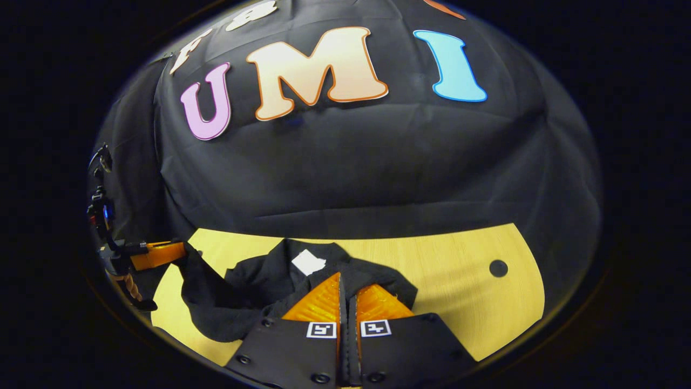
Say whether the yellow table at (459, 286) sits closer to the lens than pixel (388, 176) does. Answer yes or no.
yes
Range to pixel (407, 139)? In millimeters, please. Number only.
402
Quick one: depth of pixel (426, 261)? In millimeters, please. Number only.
328
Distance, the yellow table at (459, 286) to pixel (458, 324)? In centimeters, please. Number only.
9.1
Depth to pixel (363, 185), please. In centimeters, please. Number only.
51.5
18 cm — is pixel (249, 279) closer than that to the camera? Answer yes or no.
no
